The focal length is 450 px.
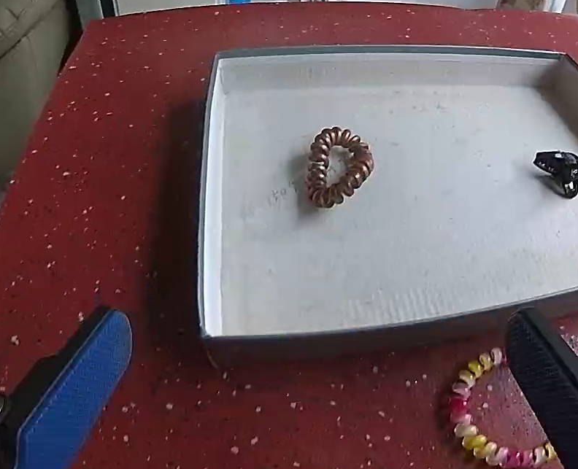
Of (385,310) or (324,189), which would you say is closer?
(385,310)

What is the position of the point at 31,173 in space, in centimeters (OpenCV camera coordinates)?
(-18.0, -3.7, 27.6)

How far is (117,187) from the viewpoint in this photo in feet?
0.88

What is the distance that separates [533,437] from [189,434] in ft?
0.50

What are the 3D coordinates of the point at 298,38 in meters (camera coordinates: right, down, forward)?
(0.008, -0.176, 0.379)

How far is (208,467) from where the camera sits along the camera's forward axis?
0.17 meters

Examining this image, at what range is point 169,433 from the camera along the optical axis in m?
0.18

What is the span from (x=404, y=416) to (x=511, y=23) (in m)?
0.43

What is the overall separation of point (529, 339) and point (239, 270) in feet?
0.51

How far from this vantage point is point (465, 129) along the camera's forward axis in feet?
0.95

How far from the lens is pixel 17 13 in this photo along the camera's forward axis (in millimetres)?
639

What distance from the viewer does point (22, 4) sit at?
0.65 meters

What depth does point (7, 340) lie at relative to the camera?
0.665 ft

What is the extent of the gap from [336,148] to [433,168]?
0.203 feet

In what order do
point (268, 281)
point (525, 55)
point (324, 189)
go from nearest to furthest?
point (268, 281) → point (324, 189) → point (525, 55)

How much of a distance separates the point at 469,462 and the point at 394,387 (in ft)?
0.16

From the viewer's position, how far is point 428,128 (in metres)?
0.29

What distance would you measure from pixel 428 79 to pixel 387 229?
0.15m

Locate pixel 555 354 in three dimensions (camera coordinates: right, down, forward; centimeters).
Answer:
(5.6, 2.8, 8.3)

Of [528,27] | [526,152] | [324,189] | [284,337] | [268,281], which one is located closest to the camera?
[284,337]

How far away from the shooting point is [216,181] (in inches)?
9.78

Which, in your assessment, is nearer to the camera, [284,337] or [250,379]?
[284,337]
